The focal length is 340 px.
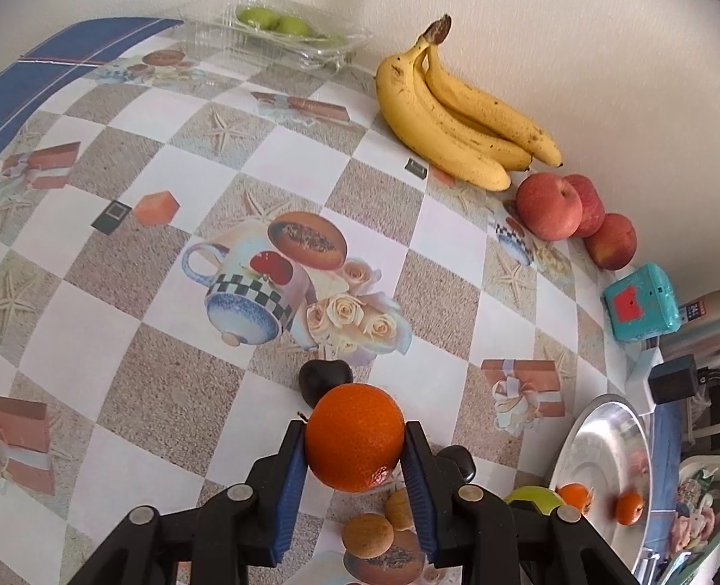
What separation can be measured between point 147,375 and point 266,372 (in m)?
0.066

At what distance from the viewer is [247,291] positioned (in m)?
0.183

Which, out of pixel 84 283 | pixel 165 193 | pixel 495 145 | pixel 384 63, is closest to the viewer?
pixel 84 283

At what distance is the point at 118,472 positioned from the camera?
0.116 metres

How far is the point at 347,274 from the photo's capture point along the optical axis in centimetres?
21.3

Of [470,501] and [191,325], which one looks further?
[191,325]

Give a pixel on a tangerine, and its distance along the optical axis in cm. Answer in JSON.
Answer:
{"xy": [355, 437], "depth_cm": 9.8}

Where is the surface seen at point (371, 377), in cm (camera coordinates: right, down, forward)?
(0.7, 4.9, 19.0)

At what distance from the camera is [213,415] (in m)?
0.150

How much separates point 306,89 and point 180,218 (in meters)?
0.197

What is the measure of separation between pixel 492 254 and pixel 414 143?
12.2cm

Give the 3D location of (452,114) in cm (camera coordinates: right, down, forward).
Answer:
(9.9, -19.5, 31.6)

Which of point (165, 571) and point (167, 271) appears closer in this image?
point (165, 571)

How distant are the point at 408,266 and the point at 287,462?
0.558 feet

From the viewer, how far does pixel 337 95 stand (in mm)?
302

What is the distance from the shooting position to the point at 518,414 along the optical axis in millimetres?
218

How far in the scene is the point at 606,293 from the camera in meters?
0.342

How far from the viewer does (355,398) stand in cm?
10.8
